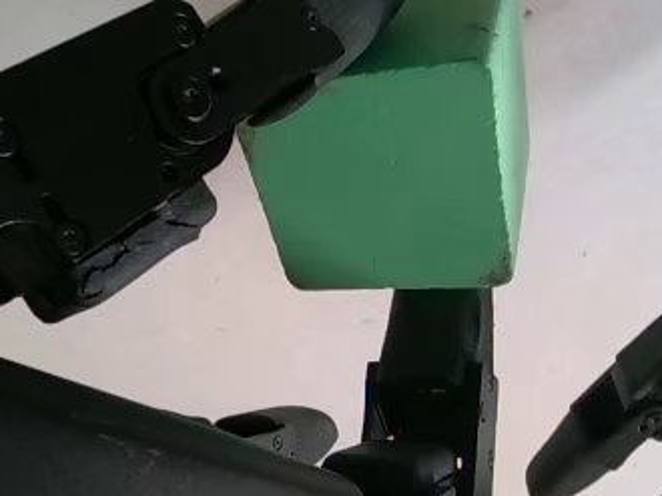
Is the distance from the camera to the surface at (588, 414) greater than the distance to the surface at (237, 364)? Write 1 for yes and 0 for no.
0
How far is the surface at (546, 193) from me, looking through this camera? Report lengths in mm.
311 millimeters
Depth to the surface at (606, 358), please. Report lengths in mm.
361 millimeters
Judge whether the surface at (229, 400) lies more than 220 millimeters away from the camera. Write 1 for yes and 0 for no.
1
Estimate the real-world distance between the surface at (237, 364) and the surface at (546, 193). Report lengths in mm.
183 millimeters
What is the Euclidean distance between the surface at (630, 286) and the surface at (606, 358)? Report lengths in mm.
44 millimeters
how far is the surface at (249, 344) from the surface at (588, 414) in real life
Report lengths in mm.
183 millimeters
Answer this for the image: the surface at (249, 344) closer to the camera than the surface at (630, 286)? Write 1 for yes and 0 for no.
0
